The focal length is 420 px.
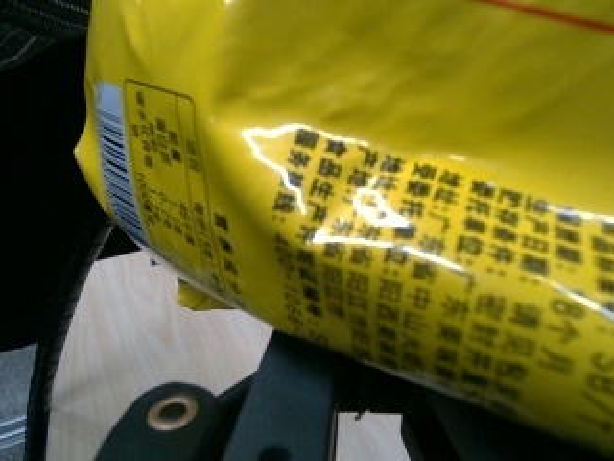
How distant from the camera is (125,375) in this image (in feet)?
0.852

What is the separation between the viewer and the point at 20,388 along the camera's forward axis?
1119 mm

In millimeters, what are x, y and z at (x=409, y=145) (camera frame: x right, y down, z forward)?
(14, -12, 58)

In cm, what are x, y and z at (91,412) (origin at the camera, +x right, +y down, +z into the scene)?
(-12.3, 10.3, 23.6)

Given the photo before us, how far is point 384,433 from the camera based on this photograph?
8.35 inches

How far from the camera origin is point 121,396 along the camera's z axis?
0.805 ft

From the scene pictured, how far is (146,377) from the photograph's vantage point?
0.258 metres

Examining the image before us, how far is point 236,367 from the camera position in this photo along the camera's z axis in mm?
260

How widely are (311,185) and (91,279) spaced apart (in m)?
0.363

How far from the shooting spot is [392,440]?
0.208 m

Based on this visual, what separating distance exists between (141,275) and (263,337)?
145 millimetres

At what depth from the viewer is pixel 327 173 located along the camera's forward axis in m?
0.058

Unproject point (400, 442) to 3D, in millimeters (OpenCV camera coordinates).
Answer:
(46, 106, 207)

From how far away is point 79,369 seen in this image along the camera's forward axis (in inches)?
10.51
